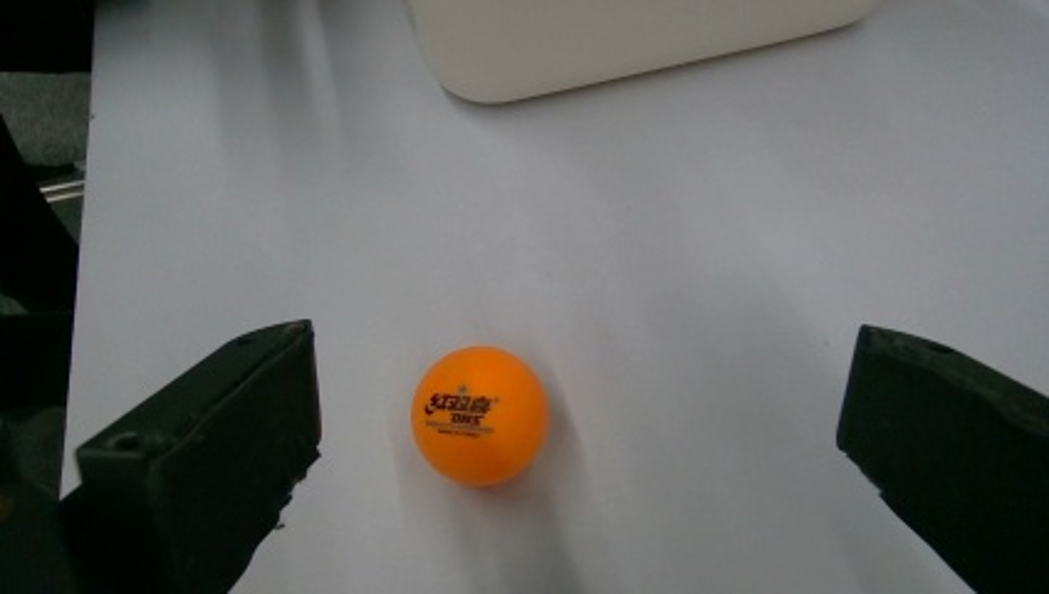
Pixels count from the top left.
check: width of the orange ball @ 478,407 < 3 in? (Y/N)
Y
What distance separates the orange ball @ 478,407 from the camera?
Approximately 5.6 in.
